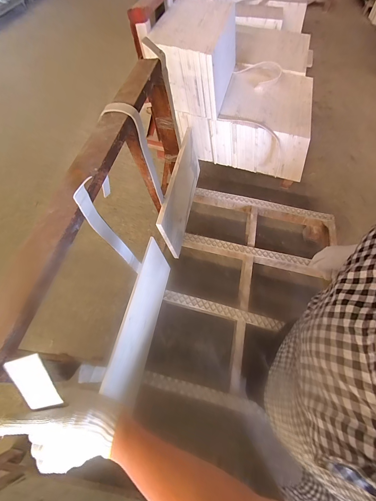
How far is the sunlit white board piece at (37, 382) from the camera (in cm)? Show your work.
Edge pixels: (20, 357), (47, 409)
Physical size ≈ 7.5 cm
Size in the image = √((47 − 20)² + (409 − 357)²) = 59 px
Focal length ≈ 230 px
Distance from the camera = focal length × physical size ÷ size in the image = 230 × 7.5 ÷ 59 = 29.2 cm
